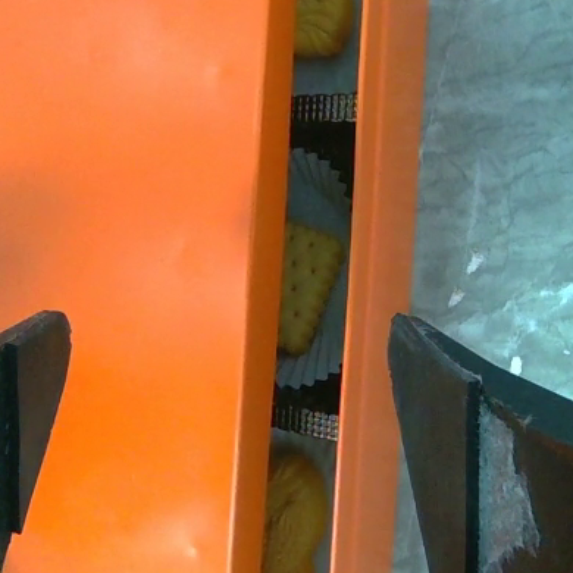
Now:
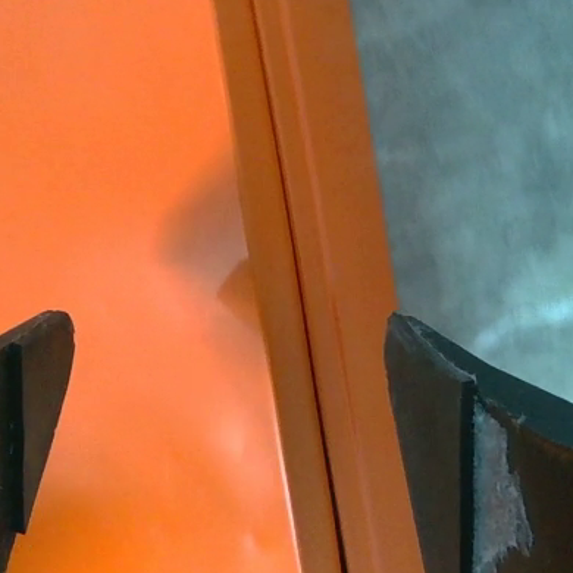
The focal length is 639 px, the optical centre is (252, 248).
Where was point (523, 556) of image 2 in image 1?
on the gripper
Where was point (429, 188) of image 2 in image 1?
[567, 125]
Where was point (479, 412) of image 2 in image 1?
on the gripper
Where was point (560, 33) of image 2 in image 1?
out of view
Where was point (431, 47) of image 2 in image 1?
out of view
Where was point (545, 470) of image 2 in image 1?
on the gripper
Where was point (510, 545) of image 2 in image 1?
on the gripper
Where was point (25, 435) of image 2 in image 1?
on the gripper
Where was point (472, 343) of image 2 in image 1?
out of view
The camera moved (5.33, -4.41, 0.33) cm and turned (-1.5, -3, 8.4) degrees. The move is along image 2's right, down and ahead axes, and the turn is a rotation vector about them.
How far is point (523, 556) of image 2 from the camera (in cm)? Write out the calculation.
Same point in image 1: it moves with the camera, so can't triangulate
Estimated depth ~ 7.8 cm
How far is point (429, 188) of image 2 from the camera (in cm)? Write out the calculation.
Same point in image 1: (567, 125)
Lens distortion: small
Corrected for the turn = (567, 125) rotated by (1.5, 3, -8.4) degrees = (588, 55)
Disparity in x = 588 - 429 = 159 px
Pixels from centre = 588 - 252 = 336 px
Depth = (focal length * move right - pixels from centre * move ahead) / disparity = (639 * 5.33 - 336 * 0.33) / 159 = (3405.87 - 110.88) / 159 = 3294.99 / 159 = 20.7 cm
